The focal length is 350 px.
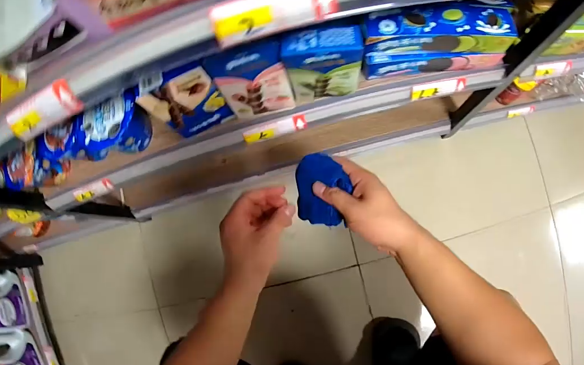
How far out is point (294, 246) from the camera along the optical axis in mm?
904

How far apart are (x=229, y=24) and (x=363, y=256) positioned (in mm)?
737

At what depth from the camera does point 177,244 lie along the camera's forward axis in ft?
3.123

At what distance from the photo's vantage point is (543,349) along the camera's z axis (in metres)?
0.288

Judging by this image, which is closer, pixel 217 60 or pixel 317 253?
pixel 217 60

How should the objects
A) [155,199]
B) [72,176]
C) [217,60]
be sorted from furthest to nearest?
[155,199] → [72,176] → [217,60]

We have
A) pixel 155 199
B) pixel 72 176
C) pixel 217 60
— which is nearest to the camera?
pixel 217 60

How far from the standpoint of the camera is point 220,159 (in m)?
0.819

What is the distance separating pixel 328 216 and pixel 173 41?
0.976 ft

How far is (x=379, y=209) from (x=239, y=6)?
27.5 centimetres

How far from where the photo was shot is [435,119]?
0.783 m

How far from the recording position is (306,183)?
460mm

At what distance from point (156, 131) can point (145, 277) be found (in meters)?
0.604

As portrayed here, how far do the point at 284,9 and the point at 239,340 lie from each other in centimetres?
40.5

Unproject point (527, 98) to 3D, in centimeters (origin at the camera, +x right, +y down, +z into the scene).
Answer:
(60.4, -23.0, 73.2)

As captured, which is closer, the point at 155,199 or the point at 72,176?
the point at 72,176

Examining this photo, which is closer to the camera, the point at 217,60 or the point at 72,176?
the point at 217,60

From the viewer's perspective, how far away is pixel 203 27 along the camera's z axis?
0.792ft

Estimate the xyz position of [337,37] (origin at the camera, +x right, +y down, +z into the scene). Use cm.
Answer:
(4.5, -15.3, 34.1)

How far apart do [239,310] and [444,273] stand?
0.860 feet

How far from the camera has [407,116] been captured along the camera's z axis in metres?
0.767

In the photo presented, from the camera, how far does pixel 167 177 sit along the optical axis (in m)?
0.853

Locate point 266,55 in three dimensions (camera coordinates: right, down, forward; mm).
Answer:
(-31, -139, 362)
